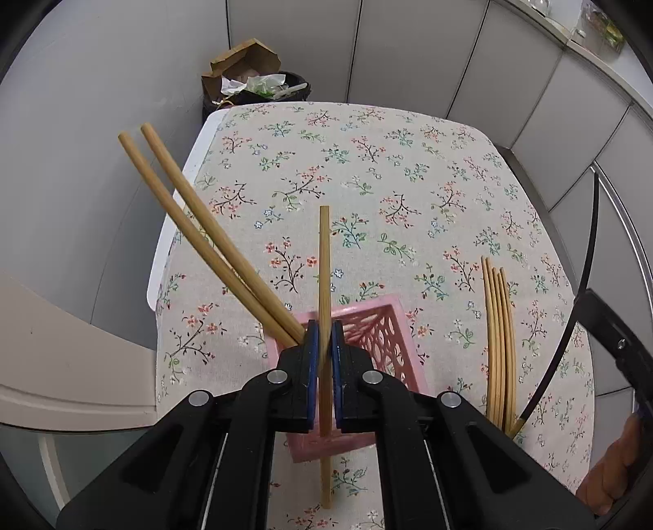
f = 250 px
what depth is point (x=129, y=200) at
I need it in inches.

11.7

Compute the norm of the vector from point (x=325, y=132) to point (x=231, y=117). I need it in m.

0.170

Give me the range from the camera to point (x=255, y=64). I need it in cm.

50.9

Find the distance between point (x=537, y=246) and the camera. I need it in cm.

30.4

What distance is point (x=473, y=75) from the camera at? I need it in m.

0.587

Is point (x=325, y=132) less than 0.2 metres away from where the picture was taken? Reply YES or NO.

NO.

